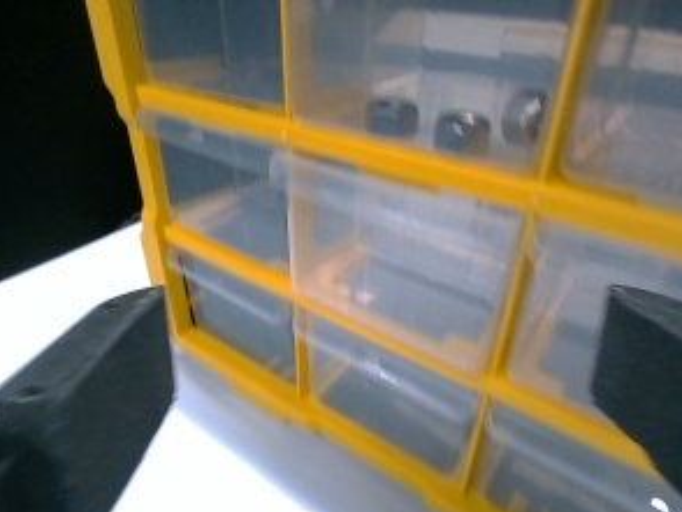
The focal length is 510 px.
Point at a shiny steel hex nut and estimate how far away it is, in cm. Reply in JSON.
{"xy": [462, 126], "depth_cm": 19.0}
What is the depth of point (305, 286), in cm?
28.2
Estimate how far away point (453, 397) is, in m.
0.246
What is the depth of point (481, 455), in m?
0.263
